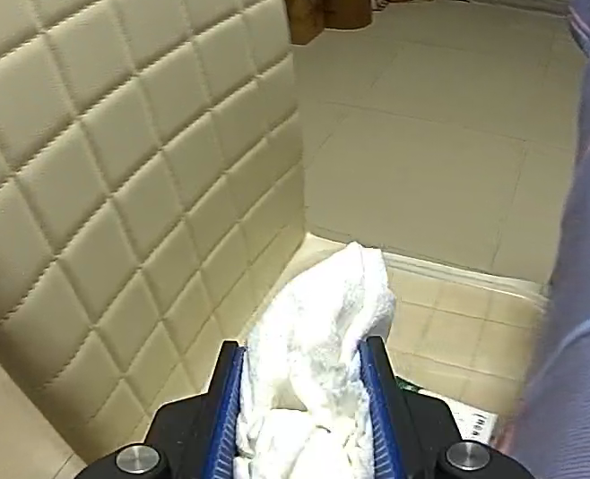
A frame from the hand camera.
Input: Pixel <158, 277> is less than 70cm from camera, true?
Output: Yes.
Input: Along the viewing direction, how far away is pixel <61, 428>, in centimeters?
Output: 37.9cm.
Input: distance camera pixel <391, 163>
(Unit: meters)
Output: 1.560m.
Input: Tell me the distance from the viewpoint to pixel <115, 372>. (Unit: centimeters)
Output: 40.3cm.
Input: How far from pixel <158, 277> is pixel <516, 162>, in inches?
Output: 52.9in.
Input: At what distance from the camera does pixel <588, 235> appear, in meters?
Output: 0.261m.
